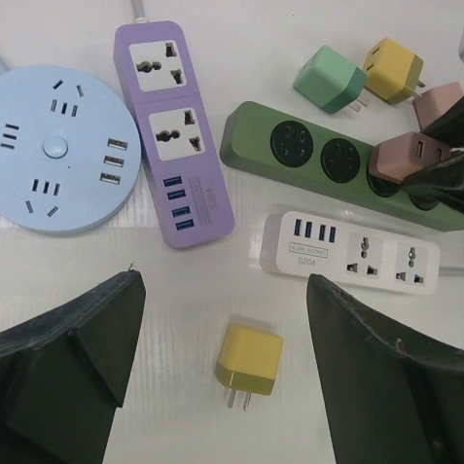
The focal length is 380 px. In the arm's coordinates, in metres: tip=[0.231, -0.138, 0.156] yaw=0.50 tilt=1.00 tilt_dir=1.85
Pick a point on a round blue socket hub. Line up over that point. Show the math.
Round blue socket hub: at (51, 143)
Spot straight below the gripper: (168, 271)
Gap right in the image ≈ -0.081 m
Gap up in the image ≈ 0.081 m
Image right, in the arm's axes = (cos(yaw), sin(yaw)) = (cos(0.50), sin(0.50)) = (0.878, 0.479)
Image up, in the arm's axes = (-sin(yaw), cos(yaw)) = (-0.479, 0.878)
Move = gap right · image right + gap up · image up = -0.081 · (0.878, 0.479) + 0.081 · (-0.479, 0.878) = (-0.110, 0.032) m
New position = tip + move = (0.231, -0.138) + (-0.110, 0.032) = (0.121, -0.106) m
Distance to move = √((-0.110)² + 0.032²) = 0.115 m
Already lined up (within 0.02 m)? 0.115 ≥ 0.02, so no
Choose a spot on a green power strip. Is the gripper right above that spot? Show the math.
Green power strip: at (268, 143)
Spot straight below the gripper: (168, 271)
Gap right in the image ≈ 0.069 m
Gap up in the image ≈ 0.098 m
Image right, in the arm's axes = (cos(yaw), sin(yaw)) = (cos(0.50), sin(0.50)) = (0.878, 0.479)
Image up, in the arm's axes = (-sin(yaw), cos(yaw)) = (-0.479, 0.878)
Move = gap right · image right + gap up · image up = 0.069 · (0.878, 0.479) + 0.098 · (-0.479, 0.878) = (0.014, 0.119) m
New position = tip + move = (0.231, -0.138) + (0.014, 0.119) = (0.245, -0.019) m
Distance to move = √(0.014² + 0.119²) = 0.120 m
Lined up (within 0.02 m)? 0.120 ≥ 0.02, so no
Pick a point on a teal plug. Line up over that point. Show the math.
Teal plug: at (330, 80)
Spot straight below the gripper: (168, 271)
Gap right in the image ≈ 0.117 m
Gap up in the image ≈ 0.151 m
Image right, in the arm's axes = (cos(yaw), sin(yaw)) = (cos(0.50), sin(0.50)) = (0.878, 0.479)
Image up, in the arm's axes = (-sin(yaw), cos(yaw)) = (-0.479, 0.878)
Move = gap right · image right + gap up · image up = 0.117 · (0.878, 0.479) + 0.151 · (-0.479, 0.878) = (0.030, 0.189) m
New position = tip + move = (0.231, -0.138) + (0.030, 0.189) = (0.261, 0.051) m
Distance to move = √(0.030² + 0.189²) = 0.191 m
Already lined up (within 0.02 m)? 0.191 ≥ 0.02, so no
